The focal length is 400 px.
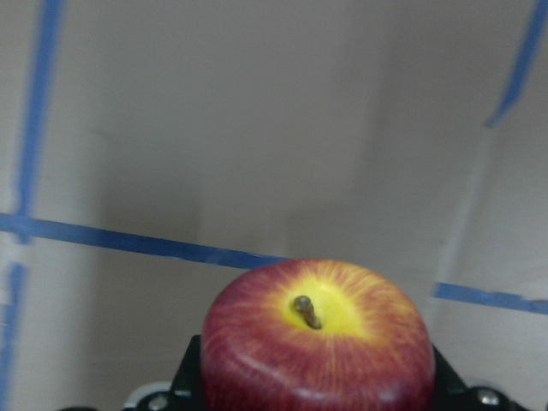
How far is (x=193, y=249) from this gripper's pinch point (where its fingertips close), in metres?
0.091

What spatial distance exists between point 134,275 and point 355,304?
135mm

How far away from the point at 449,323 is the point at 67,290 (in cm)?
22.7

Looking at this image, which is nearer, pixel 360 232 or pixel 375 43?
pixel 375 43

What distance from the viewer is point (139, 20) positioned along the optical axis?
19.5cm

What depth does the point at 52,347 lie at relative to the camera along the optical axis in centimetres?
22.5

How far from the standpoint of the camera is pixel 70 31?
19.3 cm

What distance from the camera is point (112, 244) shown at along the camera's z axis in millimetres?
216

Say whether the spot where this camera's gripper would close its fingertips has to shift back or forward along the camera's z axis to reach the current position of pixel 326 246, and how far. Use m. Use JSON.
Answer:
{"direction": "forward", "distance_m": 0.069}

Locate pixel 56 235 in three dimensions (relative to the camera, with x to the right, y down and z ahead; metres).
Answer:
(-0.118, 0.015, 0.212)

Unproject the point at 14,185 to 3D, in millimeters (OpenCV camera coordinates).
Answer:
(-135, -11, 204)

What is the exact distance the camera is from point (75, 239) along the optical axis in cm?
21.4

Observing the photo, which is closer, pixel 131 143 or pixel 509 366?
pixel 131 143

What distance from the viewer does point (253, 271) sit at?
6.33 inches

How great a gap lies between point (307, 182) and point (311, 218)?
2.1 cm

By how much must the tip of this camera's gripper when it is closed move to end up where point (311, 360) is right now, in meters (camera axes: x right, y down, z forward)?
(-0.002, -0.013, -0.045)

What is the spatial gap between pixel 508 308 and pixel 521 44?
0.517 feet

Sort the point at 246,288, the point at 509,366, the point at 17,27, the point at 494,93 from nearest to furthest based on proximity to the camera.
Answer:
the point at 246,288, the point at 17,27, the point at 494,93, the point at 509,366

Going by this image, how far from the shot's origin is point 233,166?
0.214m

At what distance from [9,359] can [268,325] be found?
0.182 m

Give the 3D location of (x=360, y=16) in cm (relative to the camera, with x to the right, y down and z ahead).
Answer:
(4.3, -9.8, 20.5)

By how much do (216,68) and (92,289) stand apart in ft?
0.452

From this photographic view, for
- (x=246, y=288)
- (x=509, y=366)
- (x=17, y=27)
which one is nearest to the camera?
(x=246, y=288)

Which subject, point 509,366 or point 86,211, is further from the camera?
point 509,366

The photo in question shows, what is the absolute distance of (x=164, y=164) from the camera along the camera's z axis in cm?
21.0

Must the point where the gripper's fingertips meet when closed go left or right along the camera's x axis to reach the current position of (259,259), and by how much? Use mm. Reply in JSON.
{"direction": "left", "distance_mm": 22}

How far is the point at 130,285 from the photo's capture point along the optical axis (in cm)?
22.2
